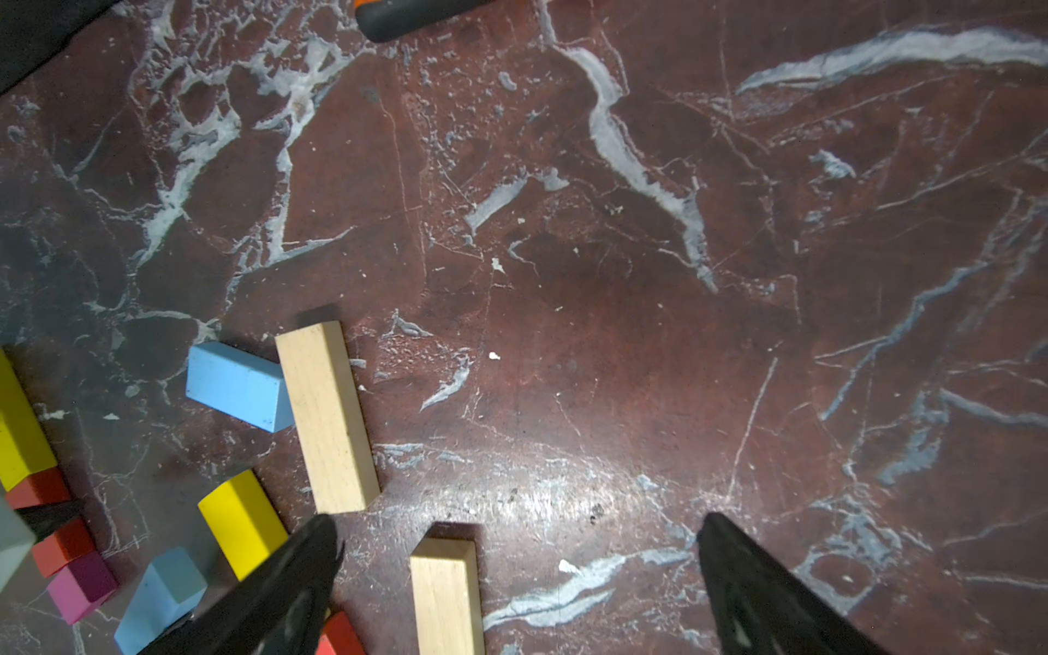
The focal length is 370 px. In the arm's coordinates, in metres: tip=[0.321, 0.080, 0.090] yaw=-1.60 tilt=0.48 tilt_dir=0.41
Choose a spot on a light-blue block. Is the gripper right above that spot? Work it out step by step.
Light-blue block: at (234, 380)
Spot straight below the gripper: (555, 431)
Offset right in the picture ≈ -0.169 m
Offset up in the picture ≈ 0.018 m
Picture right, in the arm's axes = (cos(yaw), sin(yaw)) = (cos(-1.60), sin(-1.60)) = (-0.029, -1.000)
Picture up, in the arm's axes = (-sin(yaw), cos(yaw)) = (1.000, -0.029)
Move = offset right · picture right + offset up · picture up = -0.169 · (-0.029, -1.000) + 0.018 · (1.000, -0.029) = (0.023, 0.168) m
Goal = tip + move = (0.321, 0.080) + (0.023, 0.168) = (0.344, 0.248) m
Distance to move = √(0.023² + 0.168²) = 0.170 m
Lined up (within 0.02 m)? 0.170 ≥ 0.02, so no
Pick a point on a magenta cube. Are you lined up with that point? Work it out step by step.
Magenta cube: at (82, 588)
Spot straight below the gripper: (555, 431)
Offset right in the picture ≈ -0.308 m
Offset up in the picture ≈ -0.117 m
Picture right, in the arm's axes = (cos(yaw), sin(yaw)) = (cos(-1.60), sin(-1.60)) = (-0.029, -1.000)
Picture up, in the arm's axes = (-sin(yaw), cos(yaw)) = (1.000, -0.029)
Move = offset right · picture right + offset up · picture up = -0.308 · (-0.029, -1.000) + (-0.117) · (1.000, -0.029) = (-0.108, 0.311) m
Goal = tip + move = (0.321, 0.080) + (-0.108, 0.311) = (0.213, 0.391) m
Distance to move = √((-0.108)² + 0.311²) = 0.329 m
Lined up (within 0.02 m)? 0.329 ≥ 0.02, so no
